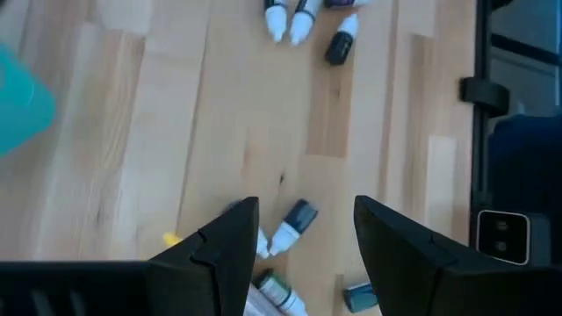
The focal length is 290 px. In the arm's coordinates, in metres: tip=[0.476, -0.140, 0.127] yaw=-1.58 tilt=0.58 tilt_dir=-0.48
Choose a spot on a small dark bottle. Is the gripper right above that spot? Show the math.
Small dark bottle: at (294, 219)
Going straight down, the gripper lands at: (251, 209)
Gap right in the image ≈ 0.031 m
Gap up in the image ≈ -0.009 m
Image right, in the arm's axes = (cos(yaw), sin(yaw)) = (cos(-1.58), sin(-1.58)) = (-0.009, -1.000)
Image up, in the arm's axes = (-sin(yaw), cos(yaw)) = (1.000, -0.009)
Move = gap right × image right + gap up × image up = 0.031 × (-0.009, -1.000) + (-0.009) × (1.000, -0.009) = (-0.009, -0.031) m
Target = tip + move = (0.476, -0.140) + (-0.009, -0.031) = (0.467, -0.171) m
Distance to move = √((-0.009)² + (-0.031)²) = 0.032 m
Lined up (within 0.02 m)? 0.032 ≥ 0.02, so no
